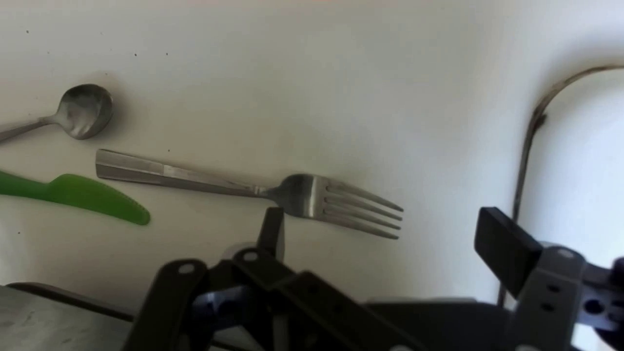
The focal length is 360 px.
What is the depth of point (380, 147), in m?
0.195
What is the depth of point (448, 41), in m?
0.180
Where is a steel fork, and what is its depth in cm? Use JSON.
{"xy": [317, 198], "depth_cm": 20.7}
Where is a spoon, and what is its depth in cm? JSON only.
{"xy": [83, 113], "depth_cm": 23.0}
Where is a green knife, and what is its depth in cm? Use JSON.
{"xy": [74, 190], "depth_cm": 25.1}
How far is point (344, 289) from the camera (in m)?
0.212
